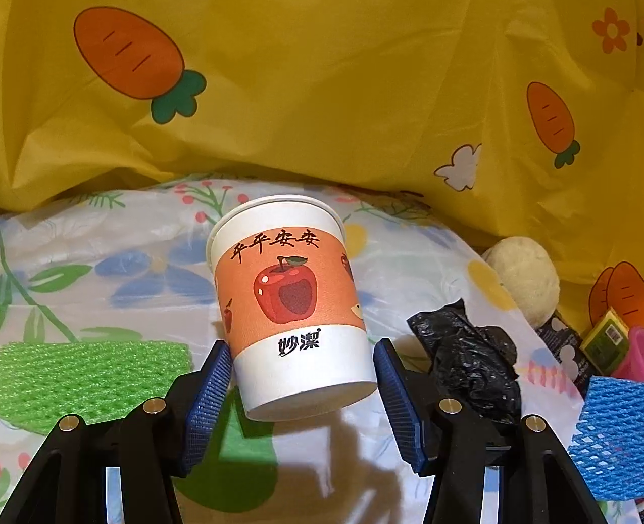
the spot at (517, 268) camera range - 35.6 centimeters
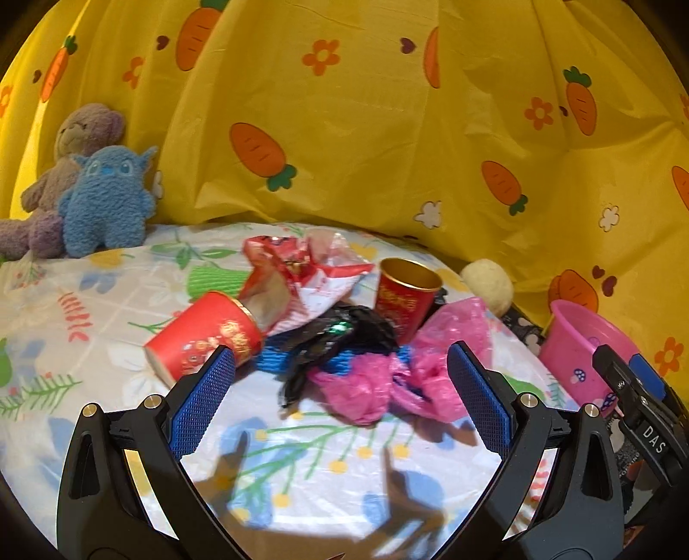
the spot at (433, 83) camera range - 33.6 centimeters
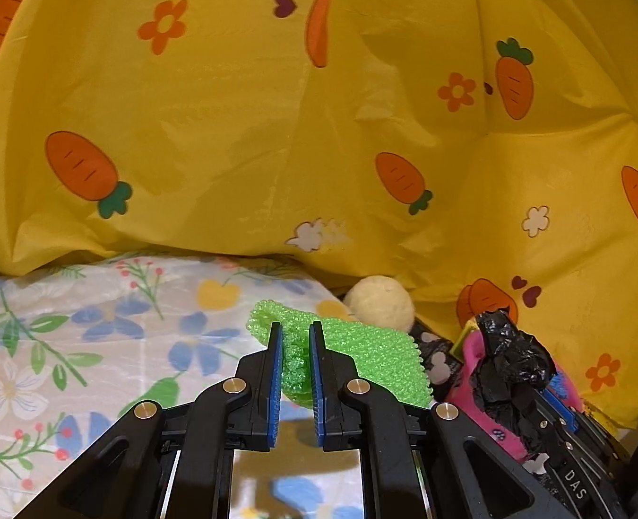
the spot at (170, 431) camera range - 6.0 centimeters
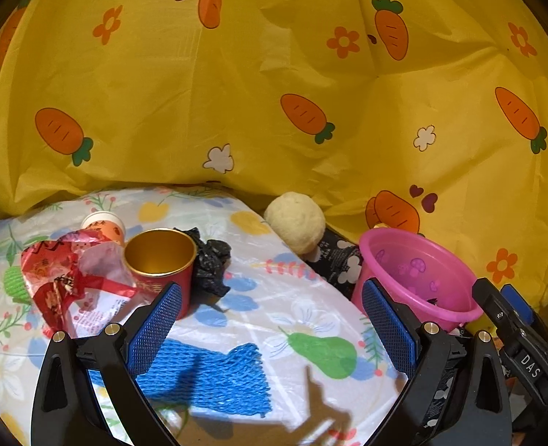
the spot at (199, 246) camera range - 25.0 centimeters
